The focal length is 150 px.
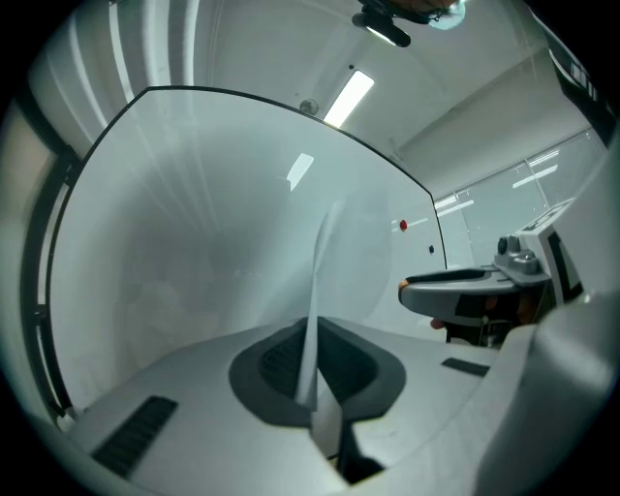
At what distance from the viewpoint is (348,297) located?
24.9 centimetres

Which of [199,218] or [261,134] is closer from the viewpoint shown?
[199,218]

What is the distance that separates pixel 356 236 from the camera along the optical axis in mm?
291

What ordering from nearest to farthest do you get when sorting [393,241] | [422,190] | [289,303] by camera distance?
[289,303] → [393,241] → [422,190]

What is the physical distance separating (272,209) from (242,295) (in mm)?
137

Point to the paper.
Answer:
(317,292)

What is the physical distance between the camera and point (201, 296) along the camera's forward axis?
15.6 cm

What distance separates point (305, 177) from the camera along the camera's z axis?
268 millimetres

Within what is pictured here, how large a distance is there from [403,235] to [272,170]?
37.7 cm

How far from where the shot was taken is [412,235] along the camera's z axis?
0.407 metres

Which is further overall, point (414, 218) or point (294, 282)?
point (414, 218)

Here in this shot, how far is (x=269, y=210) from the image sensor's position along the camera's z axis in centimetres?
22.3

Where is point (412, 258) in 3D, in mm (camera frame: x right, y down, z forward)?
(294, 35, 379)

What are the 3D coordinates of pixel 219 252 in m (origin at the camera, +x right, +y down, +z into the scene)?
(-0.125, 0.008, 0.179)

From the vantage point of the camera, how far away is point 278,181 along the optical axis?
0.241 metres

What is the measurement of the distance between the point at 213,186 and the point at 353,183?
29.0 cm

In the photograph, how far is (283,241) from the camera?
0.727ft

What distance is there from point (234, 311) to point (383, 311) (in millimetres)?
284
